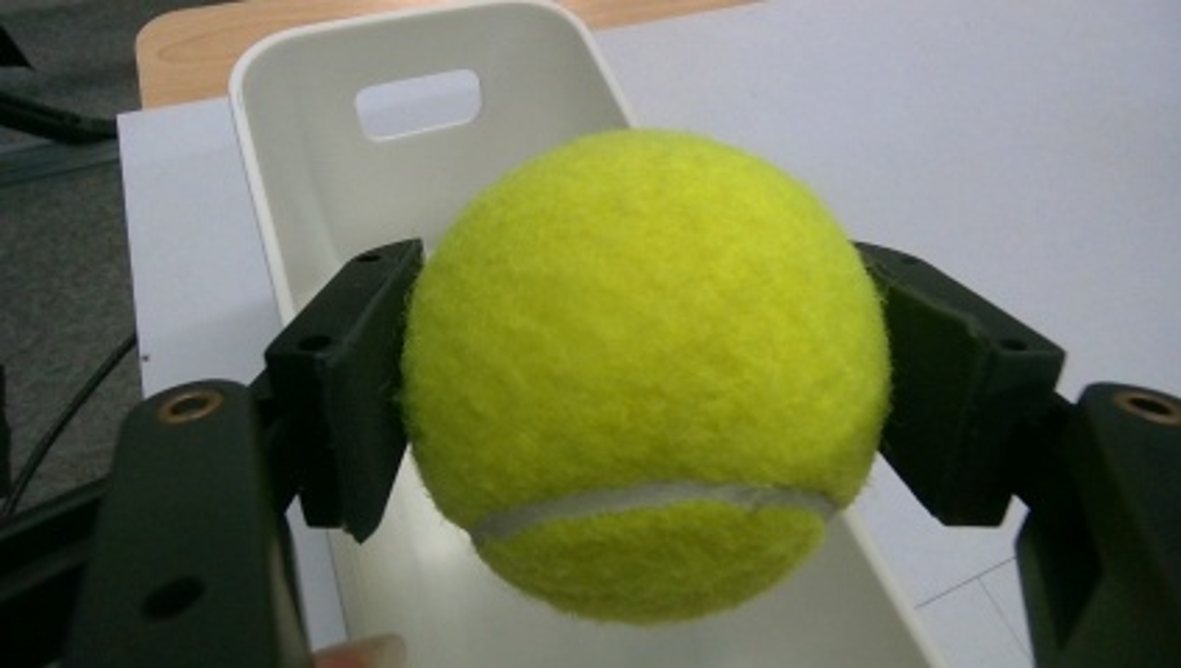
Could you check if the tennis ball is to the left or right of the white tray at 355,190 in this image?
Right.
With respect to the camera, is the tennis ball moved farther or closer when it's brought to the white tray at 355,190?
Farther.
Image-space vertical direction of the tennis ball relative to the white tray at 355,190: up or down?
Down.
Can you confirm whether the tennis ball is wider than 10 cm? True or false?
False.
